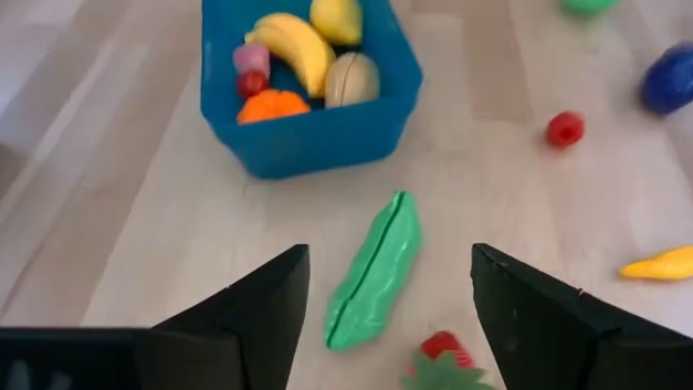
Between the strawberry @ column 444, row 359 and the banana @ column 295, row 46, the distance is 232 mm.
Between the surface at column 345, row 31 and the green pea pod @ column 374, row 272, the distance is 190 mm.
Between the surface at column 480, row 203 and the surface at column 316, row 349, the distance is 138 mm.
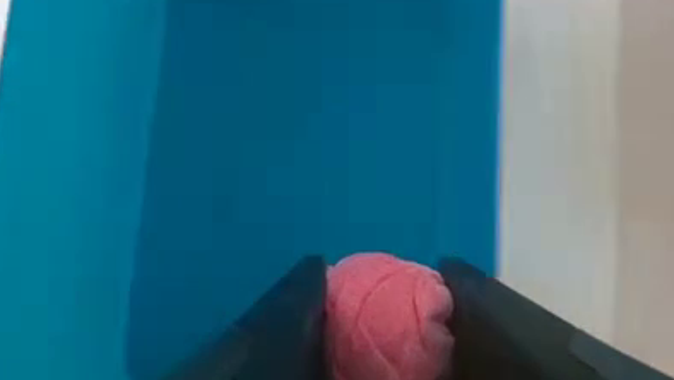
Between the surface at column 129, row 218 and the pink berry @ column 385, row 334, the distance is 134 mm.
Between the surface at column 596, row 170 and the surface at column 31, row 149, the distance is 174 mm.
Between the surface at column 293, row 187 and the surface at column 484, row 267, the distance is 70 mm.
